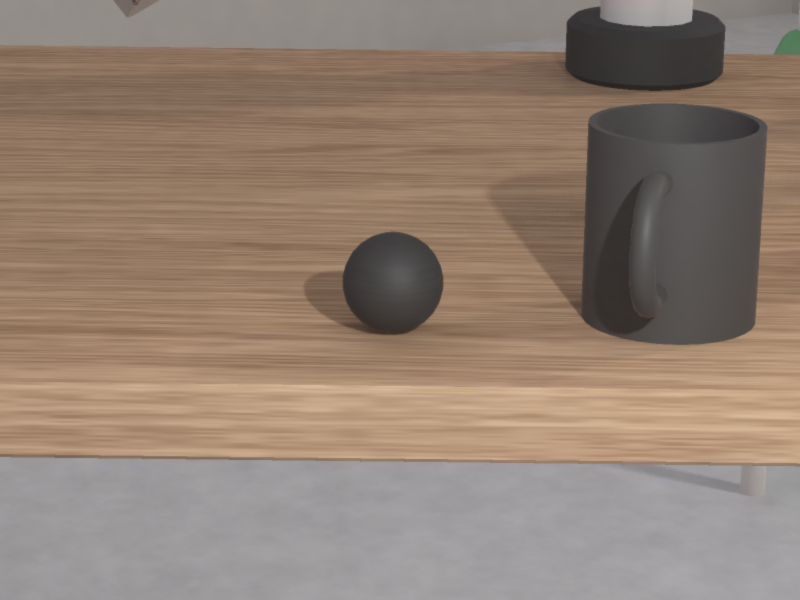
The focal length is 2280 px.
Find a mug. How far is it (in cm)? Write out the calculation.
Location: (673, 222)
Edge pixels: (585, 220), (760, 228)
Size in the image = sqrt((760 - 585)^2 + (228 - 220)^2) = 175 px
Actual size: about 6.9 cm
Distance from the camera = focal length * actual size / size in the image = 2280 * 6.9 / 175 = 89.9 cm
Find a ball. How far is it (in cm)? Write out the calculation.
Location: (393, 282)
Edge pixels: (393, 232), (393, 332)
Size in the image = 332 - 232 = 100 px
Actual size: about 3.9 cm
Distance from the camera = focal length * actual size / size in the image = 2280 * 3.9 / 100 = 88.9 cm
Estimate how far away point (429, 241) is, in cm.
102.6
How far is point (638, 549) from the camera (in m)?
2.433
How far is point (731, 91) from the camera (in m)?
1.332
